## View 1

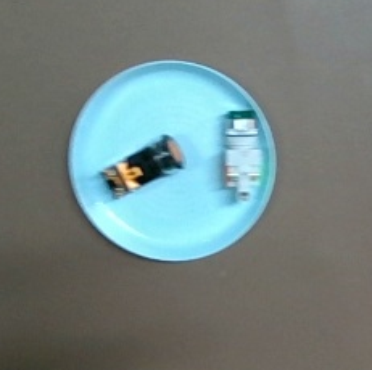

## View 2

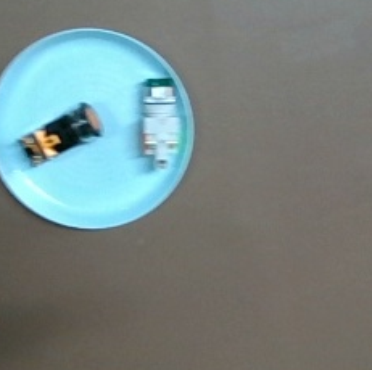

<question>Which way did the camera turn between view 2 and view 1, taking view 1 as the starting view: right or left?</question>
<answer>right</answer>
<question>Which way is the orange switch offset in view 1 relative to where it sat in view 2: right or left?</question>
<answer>right</answer>
